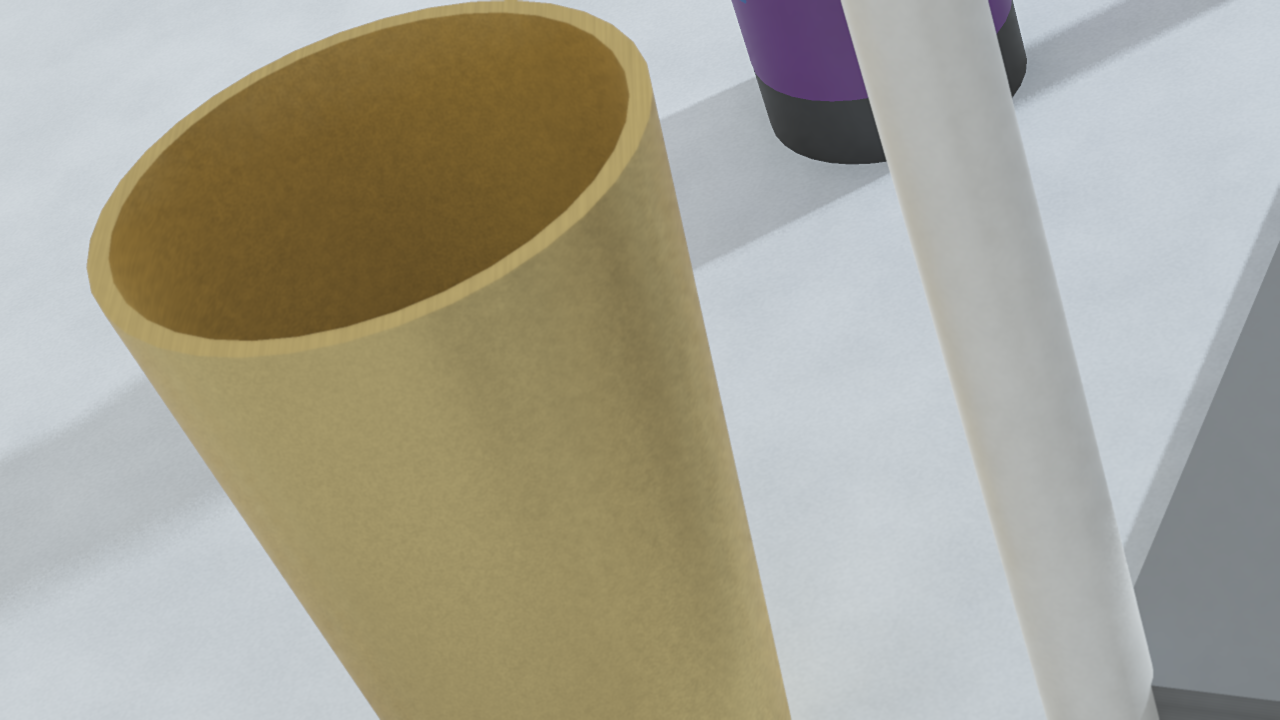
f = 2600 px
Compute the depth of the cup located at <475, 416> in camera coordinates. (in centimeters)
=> 31
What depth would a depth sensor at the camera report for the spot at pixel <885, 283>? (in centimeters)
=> 47
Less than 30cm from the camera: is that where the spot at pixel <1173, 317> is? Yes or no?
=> no
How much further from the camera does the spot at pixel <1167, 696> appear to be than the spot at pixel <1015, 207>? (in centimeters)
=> 5
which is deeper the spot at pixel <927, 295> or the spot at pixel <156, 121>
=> spot at pixel <156, 121>
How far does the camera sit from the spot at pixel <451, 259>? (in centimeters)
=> 37
